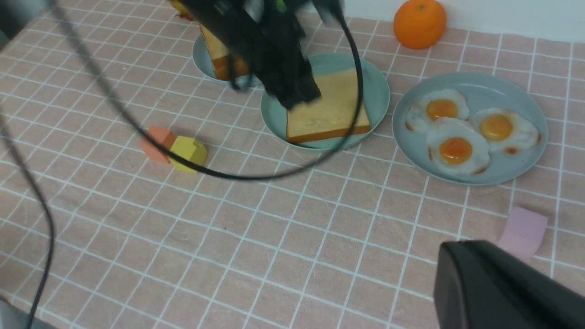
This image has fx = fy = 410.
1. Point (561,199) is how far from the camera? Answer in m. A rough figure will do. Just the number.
0.47
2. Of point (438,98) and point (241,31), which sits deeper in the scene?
point (438,98)
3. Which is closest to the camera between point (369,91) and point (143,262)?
point (143,262)
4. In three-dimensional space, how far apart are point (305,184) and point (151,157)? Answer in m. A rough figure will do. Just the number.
0.23
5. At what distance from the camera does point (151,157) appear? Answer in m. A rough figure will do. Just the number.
0.59
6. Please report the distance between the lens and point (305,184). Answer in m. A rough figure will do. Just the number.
0.53
